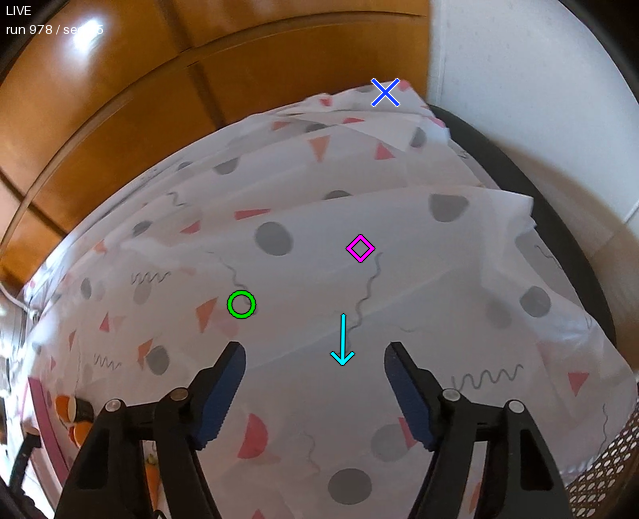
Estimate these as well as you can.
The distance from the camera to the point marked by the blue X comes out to 0.222 metres.
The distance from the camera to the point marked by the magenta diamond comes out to 0.181 metres.
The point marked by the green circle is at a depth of 0.198 metres.
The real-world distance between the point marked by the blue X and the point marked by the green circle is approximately 0.286 metres.
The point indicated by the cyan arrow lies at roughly 0.166 metres from the camera.
